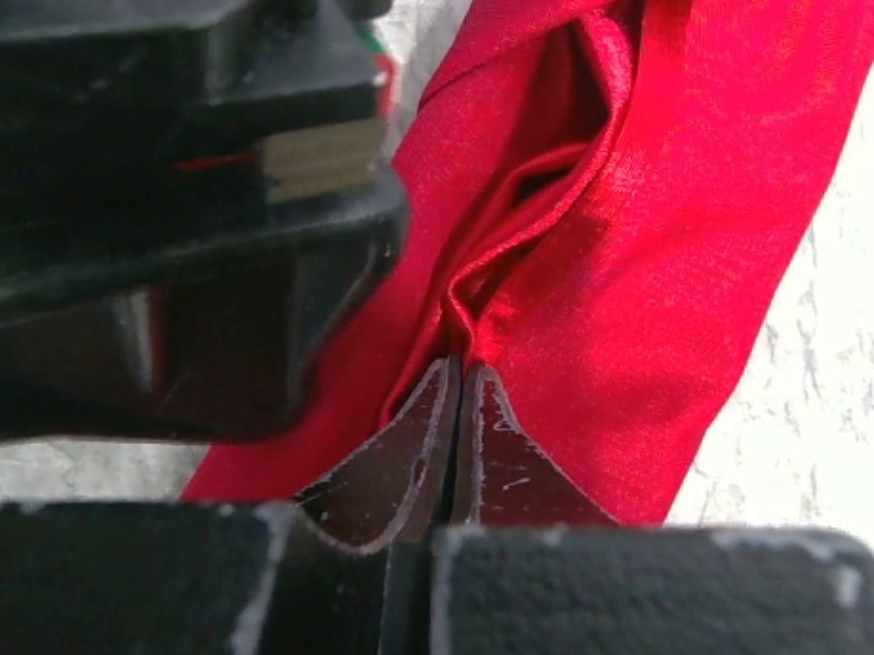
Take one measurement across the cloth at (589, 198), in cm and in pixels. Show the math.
Actual span ≈ 8.4 cm
Edges: (421, 103), (771, 301)
Apparent span = √((771 - 421)² + (301 - 103)²) = 402 px
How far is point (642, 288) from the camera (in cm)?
15.1
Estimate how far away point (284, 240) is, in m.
0.064
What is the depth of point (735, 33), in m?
0.149
